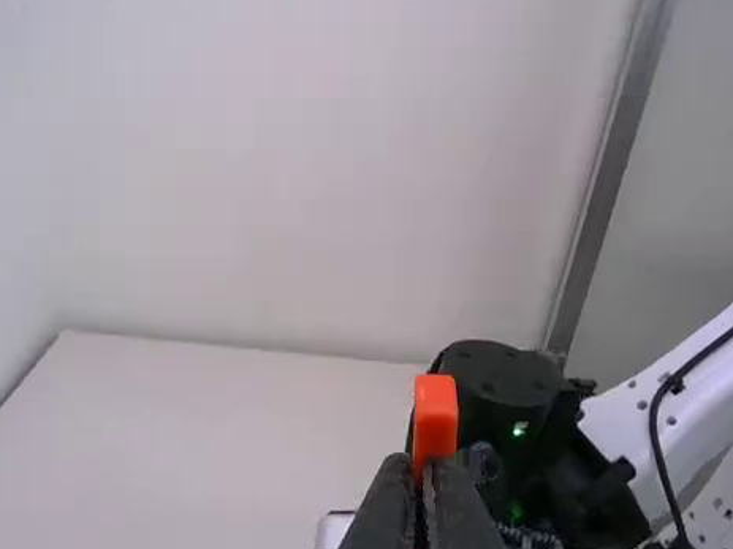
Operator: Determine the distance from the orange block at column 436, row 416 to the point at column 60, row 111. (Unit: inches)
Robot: Estimated: 35.8 in.
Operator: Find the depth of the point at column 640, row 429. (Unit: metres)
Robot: 0.354 m, roughly.
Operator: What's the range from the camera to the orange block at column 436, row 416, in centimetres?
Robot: Around 8.6 cm.
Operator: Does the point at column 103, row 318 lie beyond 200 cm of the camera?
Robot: nope
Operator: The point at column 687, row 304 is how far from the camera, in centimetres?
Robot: Approximately 99.8 cm.
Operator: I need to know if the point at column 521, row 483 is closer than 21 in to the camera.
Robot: yep
